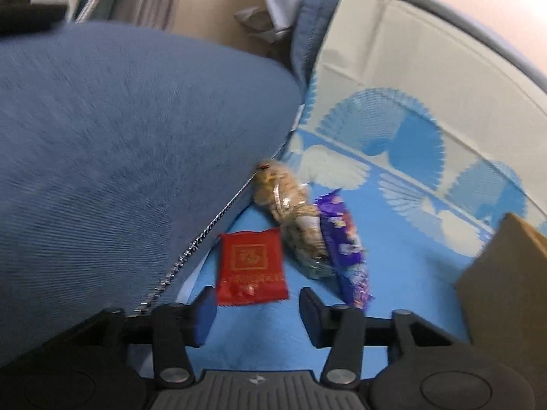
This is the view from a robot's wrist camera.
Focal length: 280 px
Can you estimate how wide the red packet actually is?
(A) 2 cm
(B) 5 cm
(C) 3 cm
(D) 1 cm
(B)

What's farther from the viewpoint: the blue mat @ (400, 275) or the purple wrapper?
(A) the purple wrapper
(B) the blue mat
(B)

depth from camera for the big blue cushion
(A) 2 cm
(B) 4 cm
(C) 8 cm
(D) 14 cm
(C)

